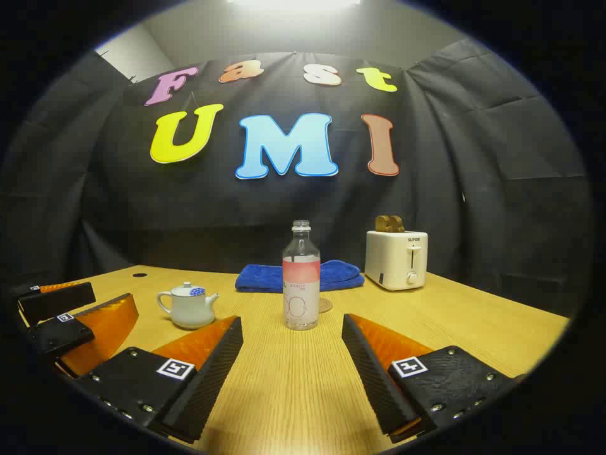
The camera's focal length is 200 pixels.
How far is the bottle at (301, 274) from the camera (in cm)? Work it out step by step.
Real size ~ 5.5 cm
Opposite edges: (283, 274), (319, 274)
Size in the image = 319 - 283 = 36 px
Distance from the camera = focal length * real size / size in the image = 200 * 5.5 / 36 = 30.6 cm
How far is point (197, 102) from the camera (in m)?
0.649
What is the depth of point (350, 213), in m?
0.674
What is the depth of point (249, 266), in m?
0.609
